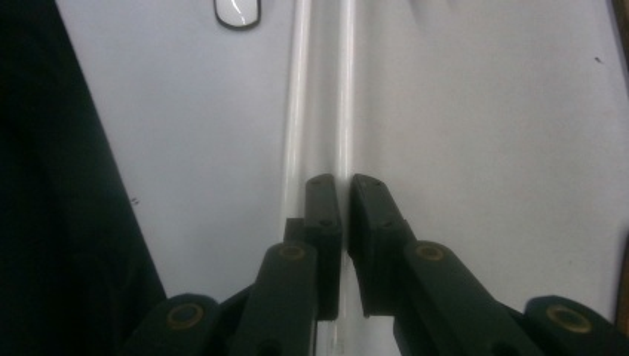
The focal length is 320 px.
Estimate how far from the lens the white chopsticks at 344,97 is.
0.125 meters

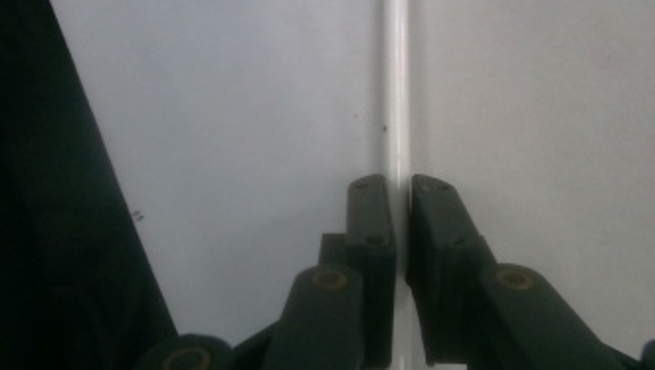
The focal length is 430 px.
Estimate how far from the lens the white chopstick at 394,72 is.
0.115 meters

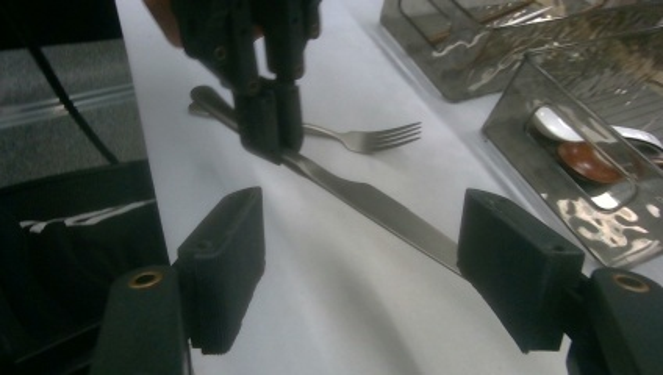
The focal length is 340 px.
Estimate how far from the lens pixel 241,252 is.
0.079 meters

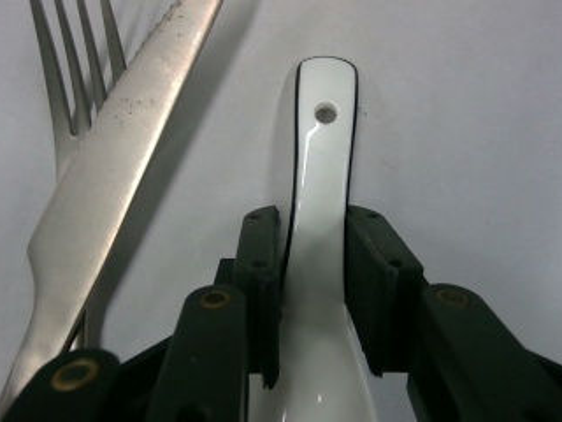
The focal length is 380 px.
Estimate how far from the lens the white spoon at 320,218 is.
0.090 meters

